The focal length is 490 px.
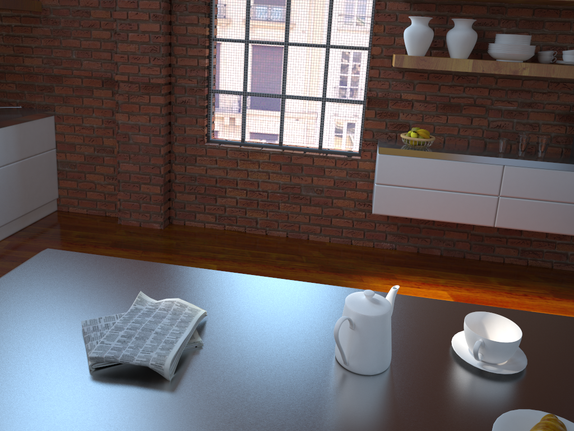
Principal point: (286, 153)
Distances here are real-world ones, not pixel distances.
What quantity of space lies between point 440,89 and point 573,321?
8.08 ft

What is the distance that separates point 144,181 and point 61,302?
2.76m

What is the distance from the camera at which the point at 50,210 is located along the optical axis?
4.12 meters

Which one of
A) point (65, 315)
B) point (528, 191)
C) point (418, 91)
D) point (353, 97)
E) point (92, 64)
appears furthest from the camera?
point (353, 97)

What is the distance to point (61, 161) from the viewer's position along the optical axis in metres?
4.13

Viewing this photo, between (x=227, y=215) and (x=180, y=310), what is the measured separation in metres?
2.89

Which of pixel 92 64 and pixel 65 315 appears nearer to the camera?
pixel 65 315

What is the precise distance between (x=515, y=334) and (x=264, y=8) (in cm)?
643

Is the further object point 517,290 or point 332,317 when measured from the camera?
point 517,290

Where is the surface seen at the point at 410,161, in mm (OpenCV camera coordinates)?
(829, 53, 3307)

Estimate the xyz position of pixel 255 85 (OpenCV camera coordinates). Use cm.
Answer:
(-46, -99, 722)

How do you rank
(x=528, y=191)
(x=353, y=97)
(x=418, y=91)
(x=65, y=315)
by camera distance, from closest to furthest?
(x=65, y=315) → (x=528, y=191) → (x=418, y=91) → (x=353, y=97)

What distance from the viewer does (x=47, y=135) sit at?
3.96 m

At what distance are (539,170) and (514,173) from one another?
153mm

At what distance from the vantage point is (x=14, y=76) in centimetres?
401

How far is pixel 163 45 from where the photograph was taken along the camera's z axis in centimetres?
363

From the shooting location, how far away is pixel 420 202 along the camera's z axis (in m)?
3.36

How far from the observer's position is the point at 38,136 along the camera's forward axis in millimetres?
3861

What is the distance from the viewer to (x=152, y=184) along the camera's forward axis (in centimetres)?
389

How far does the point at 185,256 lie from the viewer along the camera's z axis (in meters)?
3.50

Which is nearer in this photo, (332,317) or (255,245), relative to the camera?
(332,317)

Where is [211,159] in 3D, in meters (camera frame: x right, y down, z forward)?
(-0.60, 0.05, 3.90)

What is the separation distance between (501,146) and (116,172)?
294cm
